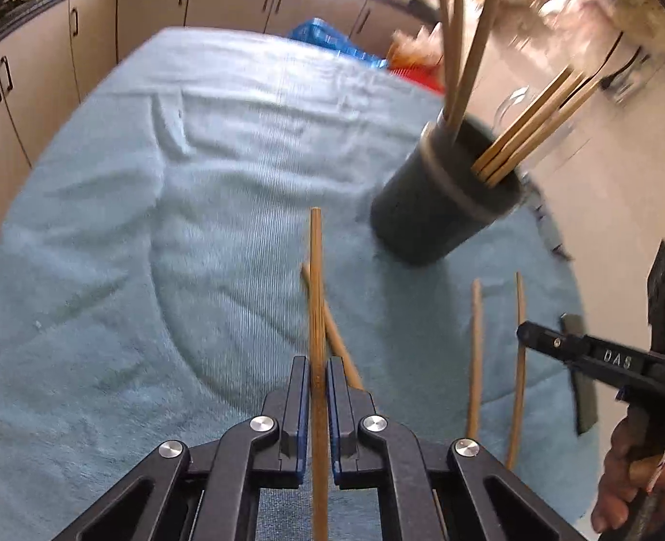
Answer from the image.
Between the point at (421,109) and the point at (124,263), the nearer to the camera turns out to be the point at (124,263).
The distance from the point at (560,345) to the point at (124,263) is 29.8 cm.
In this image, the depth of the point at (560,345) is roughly 16.4 cm.
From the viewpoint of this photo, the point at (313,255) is 14.4 cm away.
